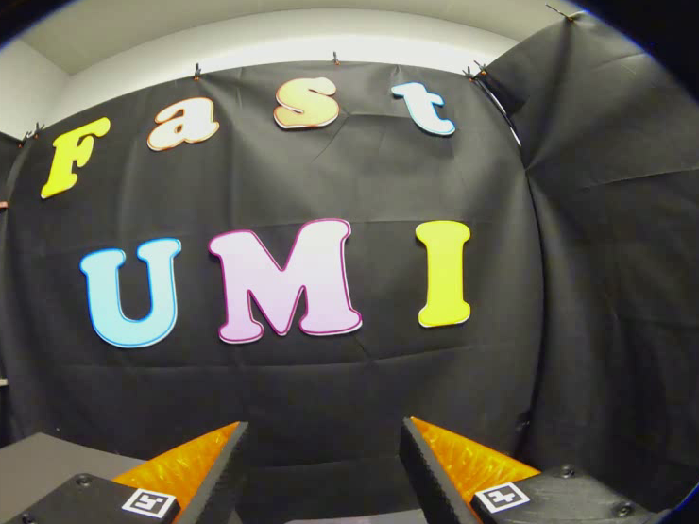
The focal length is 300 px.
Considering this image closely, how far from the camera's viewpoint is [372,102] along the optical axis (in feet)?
2.802

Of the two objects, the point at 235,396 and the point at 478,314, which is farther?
the point at 478,314

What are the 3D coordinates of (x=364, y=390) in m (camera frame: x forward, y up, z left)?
(0.675, -0.354, -0.040)

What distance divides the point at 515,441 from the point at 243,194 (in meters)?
1.155

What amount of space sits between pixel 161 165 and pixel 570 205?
3.896 feet

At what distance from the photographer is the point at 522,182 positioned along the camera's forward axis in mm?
848

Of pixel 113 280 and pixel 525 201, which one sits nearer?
pixel 113 280

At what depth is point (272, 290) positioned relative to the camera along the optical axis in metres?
0.704

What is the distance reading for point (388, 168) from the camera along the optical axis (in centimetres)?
80.7

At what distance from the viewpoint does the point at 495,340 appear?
734mm

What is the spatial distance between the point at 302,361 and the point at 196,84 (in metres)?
1.124

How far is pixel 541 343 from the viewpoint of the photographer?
2.456 feet

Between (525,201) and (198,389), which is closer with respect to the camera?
(198,389)

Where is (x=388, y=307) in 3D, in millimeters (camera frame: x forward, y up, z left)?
(724, -124, -95)

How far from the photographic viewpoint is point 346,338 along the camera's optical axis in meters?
0.698

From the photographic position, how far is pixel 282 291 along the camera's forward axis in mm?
706

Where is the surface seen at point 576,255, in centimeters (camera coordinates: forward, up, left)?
(67.0, 4.7, -63.5)

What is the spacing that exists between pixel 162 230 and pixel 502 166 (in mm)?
1039

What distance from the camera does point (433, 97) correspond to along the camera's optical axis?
0.884 meters

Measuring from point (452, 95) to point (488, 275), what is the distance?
2.487 ft

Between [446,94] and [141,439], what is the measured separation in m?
1.628
